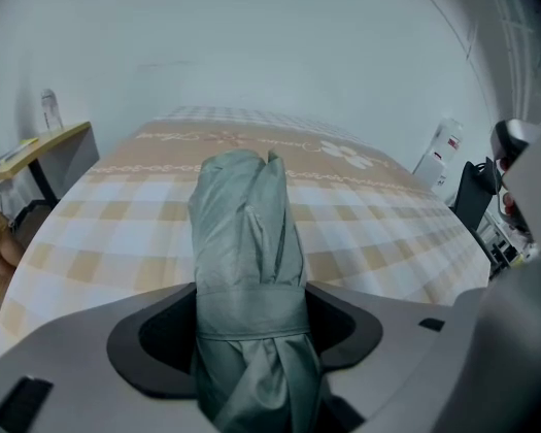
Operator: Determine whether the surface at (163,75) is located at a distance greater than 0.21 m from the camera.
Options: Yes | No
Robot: Yes
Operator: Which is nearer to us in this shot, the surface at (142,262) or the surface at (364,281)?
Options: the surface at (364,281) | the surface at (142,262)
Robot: the surface at (142,262)
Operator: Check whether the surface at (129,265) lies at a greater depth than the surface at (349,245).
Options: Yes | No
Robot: No
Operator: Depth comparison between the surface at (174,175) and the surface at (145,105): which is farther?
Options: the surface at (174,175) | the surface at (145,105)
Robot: the surface at (145,105)
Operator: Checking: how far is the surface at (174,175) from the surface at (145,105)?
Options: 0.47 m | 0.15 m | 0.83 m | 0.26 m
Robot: 0.83 m
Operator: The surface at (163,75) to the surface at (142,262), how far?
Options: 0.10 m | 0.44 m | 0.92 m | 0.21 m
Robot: 0.92 m
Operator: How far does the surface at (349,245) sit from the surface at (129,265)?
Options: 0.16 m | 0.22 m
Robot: 0.22 m
